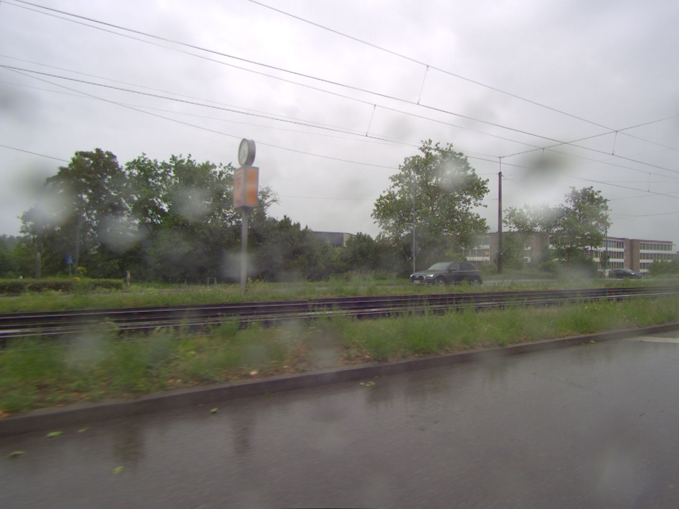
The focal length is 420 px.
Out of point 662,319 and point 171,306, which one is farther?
point 171,306

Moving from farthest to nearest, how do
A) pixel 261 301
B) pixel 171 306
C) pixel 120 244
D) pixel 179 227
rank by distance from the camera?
pixel 179 227 > pixel 120 244 > pixel 261 301 > pixel 171 306

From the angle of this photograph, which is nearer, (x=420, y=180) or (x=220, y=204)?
(x=220, y=204)

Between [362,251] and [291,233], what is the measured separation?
37.0 feet

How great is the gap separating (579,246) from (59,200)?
58216 mm

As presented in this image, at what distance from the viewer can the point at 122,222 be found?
38275 millimetres

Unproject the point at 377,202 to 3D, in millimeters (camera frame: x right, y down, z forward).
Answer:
(3893, -5245, 43633)

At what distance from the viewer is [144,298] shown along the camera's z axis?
11921 mm

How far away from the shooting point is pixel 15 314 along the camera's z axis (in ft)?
31.3

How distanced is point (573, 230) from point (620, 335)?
5217 centimetres

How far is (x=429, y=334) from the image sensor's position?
6.22 meters

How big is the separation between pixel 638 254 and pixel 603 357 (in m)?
10.1

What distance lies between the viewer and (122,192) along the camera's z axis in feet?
116

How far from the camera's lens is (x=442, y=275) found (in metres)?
23.2

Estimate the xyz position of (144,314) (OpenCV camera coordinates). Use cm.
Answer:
(-452, 134, 954)

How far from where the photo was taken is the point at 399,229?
137ft

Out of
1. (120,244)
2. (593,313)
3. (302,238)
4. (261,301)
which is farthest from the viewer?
(302,238)

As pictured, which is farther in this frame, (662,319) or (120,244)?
(120,244)

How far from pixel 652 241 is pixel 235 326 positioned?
1760 centimetres

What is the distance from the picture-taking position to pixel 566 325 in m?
8.21

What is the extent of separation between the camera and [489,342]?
22.1ft

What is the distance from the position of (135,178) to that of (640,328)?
36954mm

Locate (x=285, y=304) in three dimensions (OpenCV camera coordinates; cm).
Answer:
(-173, 155, 1329)
